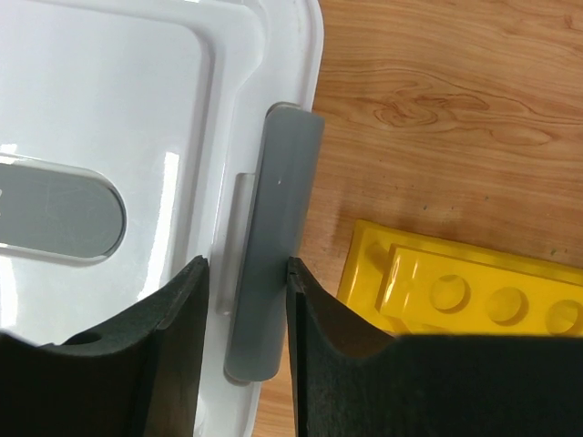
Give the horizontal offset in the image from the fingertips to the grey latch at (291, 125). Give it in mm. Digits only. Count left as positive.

-16

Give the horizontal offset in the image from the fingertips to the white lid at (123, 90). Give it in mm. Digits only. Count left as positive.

47

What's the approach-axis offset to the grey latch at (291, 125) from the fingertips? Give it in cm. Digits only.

3.1

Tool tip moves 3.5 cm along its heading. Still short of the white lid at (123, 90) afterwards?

yes

